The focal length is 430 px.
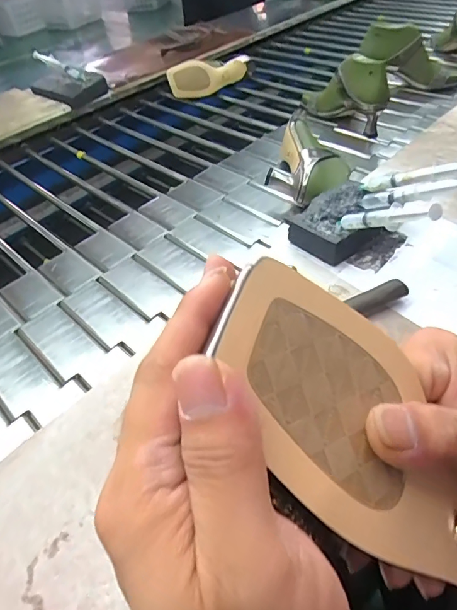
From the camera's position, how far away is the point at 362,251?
522 mm

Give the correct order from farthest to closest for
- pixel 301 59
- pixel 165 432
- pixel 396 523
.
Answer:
pixel 301 59 → pixel 396 523 → pixel 165 432

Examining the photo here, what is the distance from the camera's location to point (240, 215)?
27.45 inches

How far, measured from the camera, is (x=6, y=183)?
1.098 m

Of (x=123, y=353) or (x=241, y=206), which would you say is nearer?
(x=123, y=353)

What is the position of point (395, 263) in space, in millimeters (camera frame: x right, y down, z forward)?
(194, -48, 503)

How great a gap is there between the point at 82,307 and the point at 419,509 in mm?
497

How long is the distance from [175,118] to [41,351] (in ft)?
2.285

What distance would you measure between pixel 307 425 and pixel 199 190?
658 millimetres

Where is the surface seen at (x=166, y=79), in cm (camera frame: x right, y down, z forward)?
(-15.4, -56.2, 107.7)

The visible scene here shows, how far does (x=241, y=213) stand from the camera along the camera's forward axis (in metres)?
0.702

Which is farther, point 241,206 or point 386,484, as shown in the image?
point 241,206

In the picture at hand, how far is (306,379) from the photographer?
0.160 metres

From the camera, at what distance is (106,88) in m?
1.002

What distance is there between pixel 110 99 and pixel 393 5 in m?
1.174

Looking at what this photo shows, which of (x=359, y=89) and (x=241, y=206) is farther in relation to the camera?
(x=359, y=89)

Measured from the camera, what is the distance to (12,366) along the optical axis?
1.704ft

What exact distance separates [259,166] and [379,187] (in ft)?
1.050

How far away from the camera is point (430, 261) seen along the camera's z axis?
501mm

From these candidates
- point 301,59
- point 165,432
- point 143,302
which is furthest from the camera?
point 301,59

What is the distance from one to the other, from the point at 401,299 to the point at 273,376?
34.7 centimetres

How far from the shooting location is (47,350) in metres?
0.530

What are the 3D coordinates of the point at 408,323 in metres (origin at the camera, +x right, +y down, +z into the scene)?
(0.185, 0.019, 0.445)
